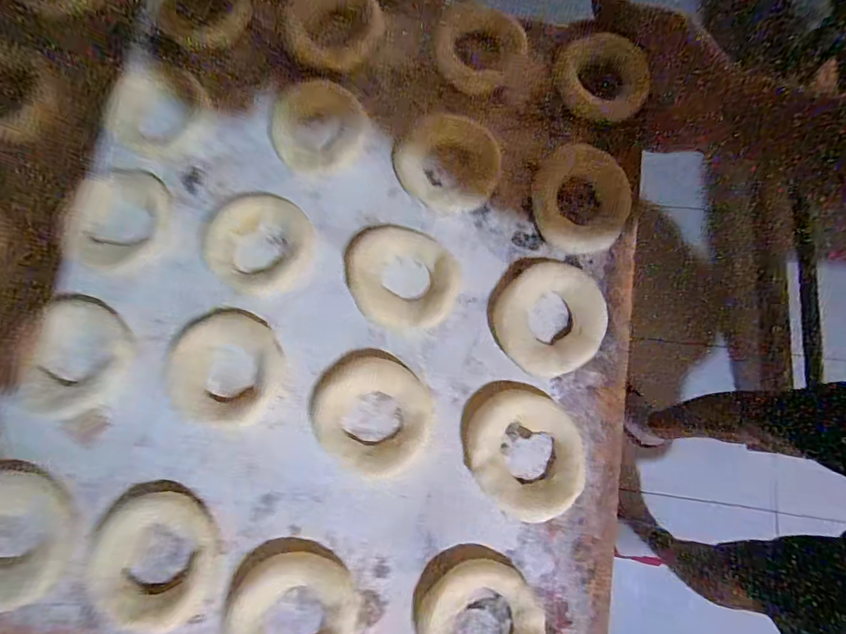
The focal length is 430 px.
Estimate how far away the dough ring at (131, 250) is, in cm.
25.5
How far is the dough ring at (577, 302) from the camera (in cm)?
24.9
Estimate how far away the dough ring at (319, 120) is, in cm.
26.7
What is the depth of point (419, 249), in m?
0.249
